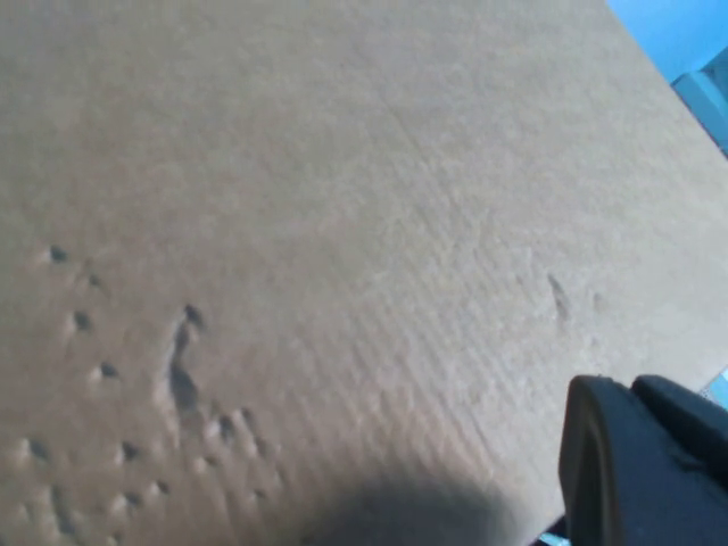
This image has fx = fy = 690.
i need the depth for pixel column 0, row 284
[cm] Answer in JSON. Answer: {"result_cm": 9.5}
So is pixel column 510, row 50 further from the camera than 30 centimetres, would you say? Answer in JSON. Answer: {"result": false}
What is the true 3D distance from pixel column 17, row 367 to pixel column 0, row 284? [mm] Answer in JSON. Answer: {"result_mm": 13}
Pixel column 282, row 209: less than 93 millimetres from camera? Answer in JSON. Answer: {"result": false}
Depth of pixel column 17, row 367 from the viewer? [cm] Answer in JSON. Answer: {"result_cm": 9.1}
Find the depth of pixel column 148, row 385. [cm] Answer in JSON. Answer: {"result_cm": 9.8}
